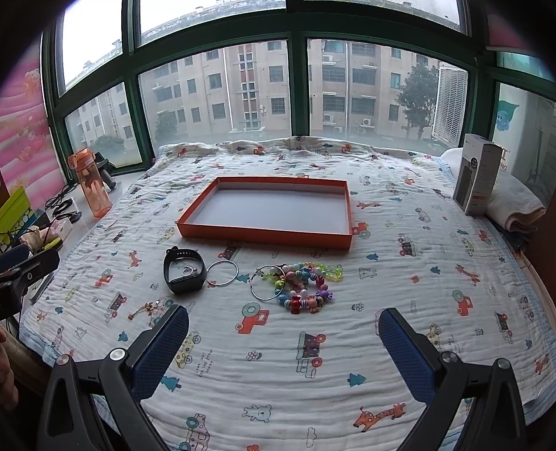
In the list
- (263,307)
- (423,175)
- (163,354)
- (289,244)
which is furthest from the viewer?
(423,175)

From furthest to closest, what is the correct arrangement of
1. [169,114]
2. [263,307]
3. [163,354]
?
[169,114]
[263,307]
[163,354]

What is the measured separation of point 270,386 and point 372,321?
0.139 m

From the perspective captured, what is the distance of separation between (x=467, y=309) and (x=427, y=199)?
1.002ft

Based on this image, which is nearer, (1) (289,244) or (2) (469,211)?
(1) (289,244)

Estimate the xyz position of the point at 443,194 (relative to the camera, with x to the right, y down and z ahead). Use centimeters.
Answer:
(42.1, -8.7, 46.4)

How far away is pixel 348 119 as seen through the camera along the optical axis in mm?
651

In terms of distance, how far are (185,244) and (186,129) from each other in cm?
55.7

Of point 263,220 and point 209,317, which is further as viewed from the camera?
point 263,220

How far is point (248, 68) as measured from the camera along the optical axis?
0.592 m

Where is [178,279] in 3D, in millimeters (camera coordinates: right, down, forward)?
(-135, 71, 281)

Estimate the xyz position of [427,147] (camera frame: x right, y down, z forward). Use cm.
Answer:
(52.4, -28.7, 64.3)

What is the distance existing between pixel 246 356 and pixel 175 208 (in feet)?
1.269

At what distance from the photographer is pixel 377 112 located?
2.026 ft

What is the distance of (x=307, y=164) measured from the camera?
61.1 cm

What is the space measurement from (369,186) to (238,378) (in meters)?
0.476

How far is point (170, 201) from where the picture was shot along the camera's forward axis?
51.8cm

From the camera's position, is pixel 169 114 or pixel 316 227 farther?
pixel 169 114

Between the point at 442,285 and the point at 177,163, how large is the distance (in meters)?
0.794

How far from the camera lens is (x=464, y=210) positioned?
0.399 metres

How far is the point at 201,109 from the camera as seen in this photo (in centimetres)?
69.1

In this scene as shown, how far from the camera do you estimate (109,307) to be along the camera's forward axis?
0.266 m

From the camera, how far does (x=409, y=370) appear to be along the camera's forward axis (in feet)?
0.215
